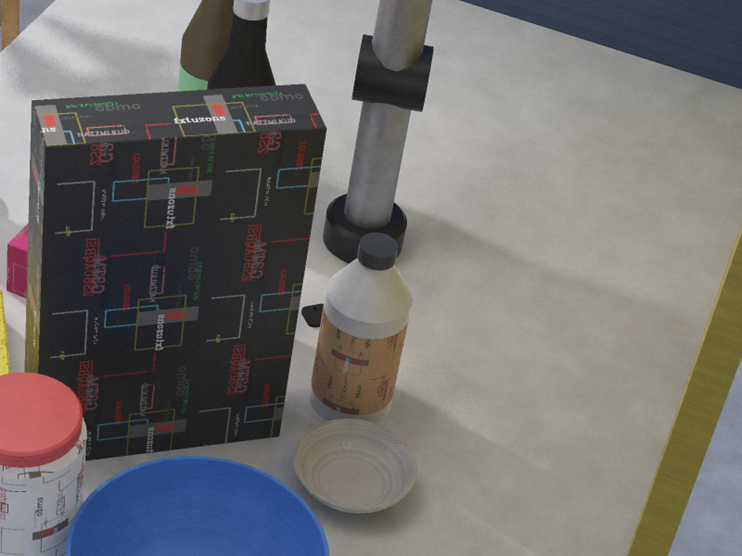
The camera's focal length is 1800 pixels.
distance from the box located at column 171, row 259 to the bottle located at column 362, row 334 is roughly 0.2m
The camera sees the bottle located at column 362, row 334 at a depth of 1.4m.
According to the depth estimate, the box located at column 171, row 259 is 1.3m from the camera.
